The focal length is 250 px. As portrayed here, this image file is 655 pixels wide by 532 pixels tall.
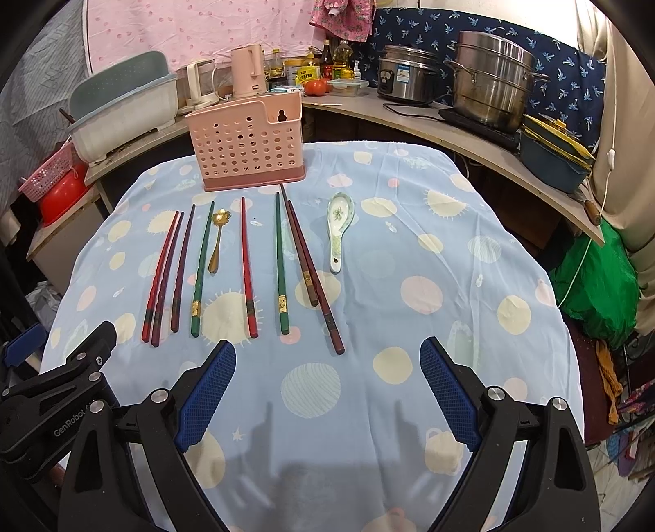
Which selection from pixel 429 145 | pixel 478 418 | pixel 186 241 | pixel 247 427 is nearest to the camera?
pixel 478 418

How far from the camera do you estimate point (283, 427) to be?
16.8 centimetres

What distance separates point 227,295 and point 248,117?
266mm

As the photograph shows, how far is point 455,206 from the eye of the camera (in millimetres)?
335

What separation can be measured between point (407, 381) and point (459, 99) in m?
0.85

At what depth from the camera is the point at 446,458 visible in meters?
0.14

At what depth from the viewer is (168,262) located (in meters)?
0.28

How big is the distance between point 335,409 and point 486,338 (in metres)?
0.16

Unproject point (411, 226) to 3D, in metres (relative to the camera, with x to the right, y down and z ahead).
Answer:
(0.107, -0.065, 0.318)

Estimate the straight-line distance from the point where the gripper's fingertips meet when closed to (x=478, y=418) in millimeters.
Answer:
83

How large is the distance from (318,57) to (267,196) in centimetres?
116.4

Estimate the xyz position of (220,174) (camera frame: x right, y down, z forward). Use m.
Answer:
(-0.185, -0.172, 0.380)

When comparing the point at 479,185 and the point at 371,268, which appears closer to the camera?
the point at 371,268

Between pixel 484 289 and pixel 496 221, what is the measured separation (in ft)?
0.46

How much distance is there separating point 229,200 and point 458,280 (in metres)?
0.35

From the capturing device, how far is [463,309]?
0.23 metres

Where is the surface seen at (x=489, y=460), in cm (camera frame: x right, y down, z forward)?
(4.1, 4.7, 4.2)

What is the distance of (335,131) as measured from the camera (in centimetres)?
91.5

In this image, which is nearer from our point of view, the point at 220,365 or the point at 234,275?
the point at 220,365

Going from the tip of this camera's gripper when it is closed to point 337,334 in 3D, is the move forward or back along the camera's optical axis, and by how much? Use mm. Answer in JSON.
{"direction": "forward", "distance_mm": 92}

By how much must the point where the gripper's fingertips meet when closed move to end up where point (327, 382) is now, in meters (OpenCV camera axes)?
(-0.003, 0.050, 0.064)

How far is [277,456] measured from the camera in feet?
0.50

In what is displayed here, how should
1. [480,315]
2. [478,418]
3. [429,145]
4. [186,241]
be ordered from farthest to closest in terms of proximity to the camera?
1. [429,145]
2. [186,241]
3. [480,315]
4. [478,418]

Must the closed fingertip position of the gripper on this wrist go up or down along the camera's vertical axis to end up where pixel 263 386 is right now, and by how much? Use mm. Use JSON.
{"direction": "down", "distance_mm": 55}

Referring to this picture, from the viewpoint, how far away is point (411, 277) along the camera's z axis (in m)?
0.26

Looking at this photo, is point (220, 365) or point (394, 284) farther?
point (394, 284)

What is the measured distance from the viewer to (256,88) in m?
0.82
